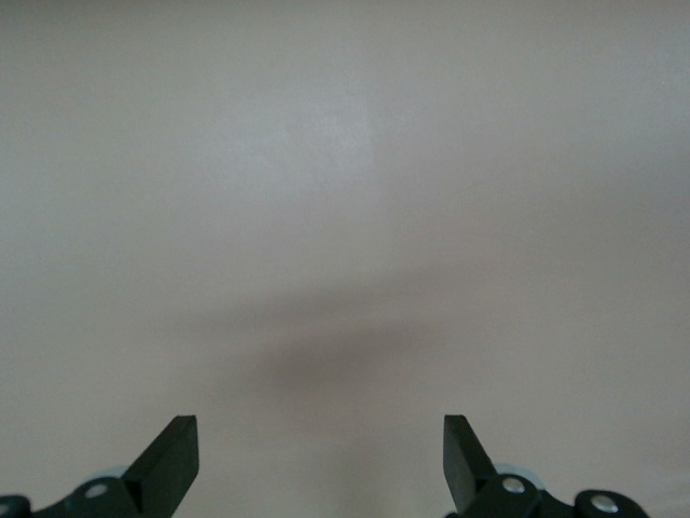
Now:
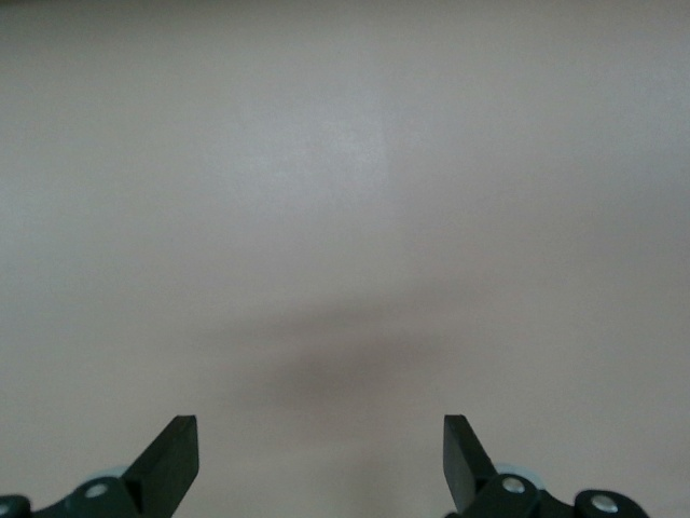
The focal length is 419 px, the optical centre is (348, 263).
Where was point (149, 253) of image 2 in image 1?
[120, 243]
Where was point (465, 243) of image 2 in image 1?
[453, 231]
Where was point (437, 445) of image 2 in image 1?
[424, 439]
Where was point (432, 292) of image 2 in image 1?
[420, 283]
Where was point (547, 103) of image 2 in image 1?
[538, 85]
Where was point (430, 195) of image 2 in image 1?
[418, 182]
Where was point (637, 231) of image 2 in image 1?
[629, 219]
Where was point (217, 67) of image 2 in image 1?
[190, 44]
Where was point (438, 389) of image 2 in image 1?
[425, 382]
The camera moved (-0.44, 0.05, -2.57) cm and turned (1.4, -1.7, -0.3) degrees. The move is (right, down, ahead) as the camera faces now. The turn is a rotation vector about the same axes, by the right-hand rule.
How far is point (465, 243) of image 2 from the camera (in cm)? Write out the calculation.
In image 1: (453, 231)
Lens distortion: small
Without the rotation = (453, 231) rotated by (-1.4, 1.7, 0.3) degrees = (466, 242)
Parallax in x = 466 − 465 = 1 px, too small to triangulate
Depth ≈ 59.7 cm
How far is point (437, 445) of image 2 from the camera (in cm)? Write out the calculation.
In image 1: (424, 439)
Lens distortion: small
Without the rotation = (424, 439) rotated by (-1.4, 1.7, 0.3) degrees = (437, 453)
Parallax in y = 453 − 445 = 8 px, too small to triangulate
Depth ≈ 62.9 cm
